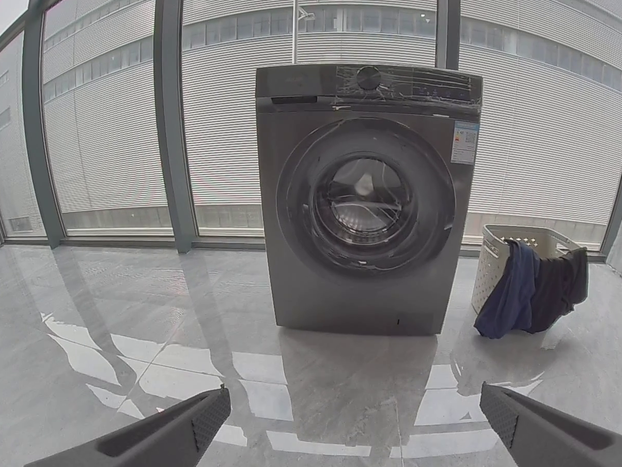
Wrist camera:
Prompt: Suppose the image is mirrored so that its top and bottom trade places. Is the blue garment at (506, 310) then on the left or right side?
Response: Right.

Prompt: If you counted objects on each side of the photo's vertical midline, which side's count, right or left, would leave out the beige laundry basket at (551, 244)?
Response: Left.

